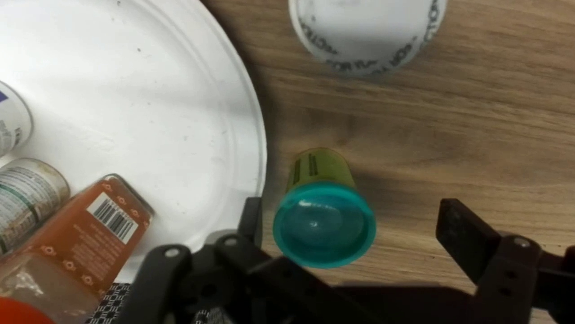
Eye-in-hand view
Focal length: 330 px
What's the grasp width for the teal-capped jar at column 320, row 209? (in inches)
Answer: 1.9 inches.
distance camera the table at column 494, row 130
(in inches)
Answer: 7.6 inches.
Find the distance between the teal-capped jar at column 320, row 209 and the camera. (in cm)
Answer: 16.2 centimetres.
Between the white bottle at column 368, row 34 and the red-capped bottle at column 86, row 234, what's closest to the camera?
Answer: The white bottle.
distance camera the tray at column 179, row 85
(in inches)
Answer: 7.3 inches.
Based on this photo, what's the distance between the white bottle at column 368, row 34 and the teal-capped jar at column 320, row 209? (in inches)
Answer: 3.6 inches.
